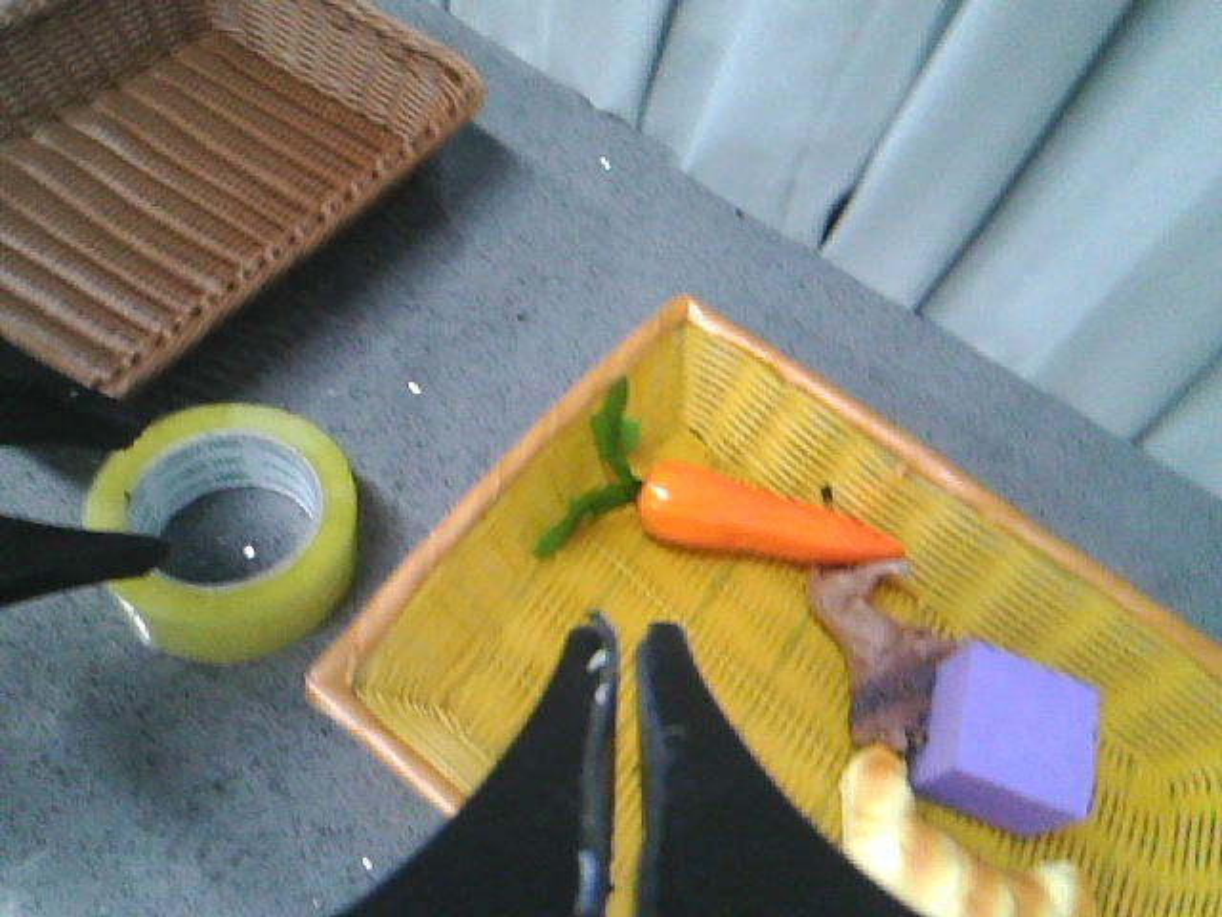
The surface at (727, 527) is 40 mm above the table.
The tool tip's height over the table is 321 mm.
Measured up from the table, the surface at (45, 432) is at 134 mm.
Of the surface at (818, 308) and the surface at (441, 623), the surface at (441, 623) is higher.
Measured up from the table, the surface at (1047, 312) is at 51 mm.
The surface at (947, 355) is 0 mm above the table.
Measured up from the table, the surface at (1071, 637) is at 43 mm.
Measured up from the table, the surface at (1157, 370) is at 58 mm.
